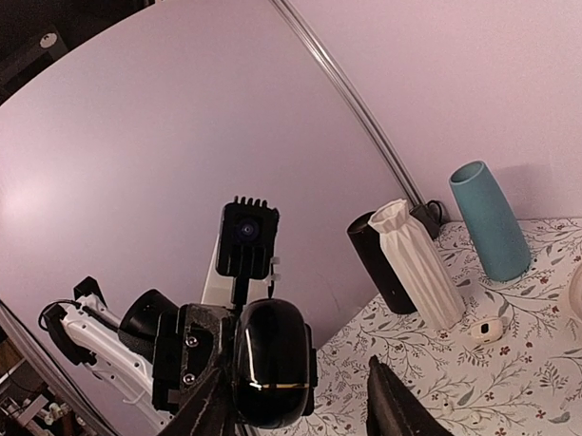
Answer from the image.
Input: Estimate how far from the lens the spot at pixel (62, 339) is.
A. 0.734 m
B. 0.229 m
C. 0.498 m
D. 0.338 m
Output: D
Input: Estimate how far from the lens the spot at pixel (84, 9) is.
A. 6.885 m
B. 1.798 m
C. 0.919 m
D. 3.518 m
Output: B
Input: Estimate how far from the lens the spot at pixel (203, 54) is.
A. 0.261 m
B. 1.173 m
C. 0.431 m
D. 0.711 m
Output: D
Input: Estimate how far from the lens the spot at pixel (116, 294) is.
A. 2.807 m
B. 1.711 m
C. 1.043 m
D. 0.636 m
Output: D
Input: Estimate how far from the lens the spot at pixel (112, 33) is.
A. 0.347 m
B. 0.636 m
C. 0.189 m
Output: B
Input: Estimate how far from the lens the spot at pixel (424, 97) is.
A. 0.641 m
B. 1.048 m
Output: A
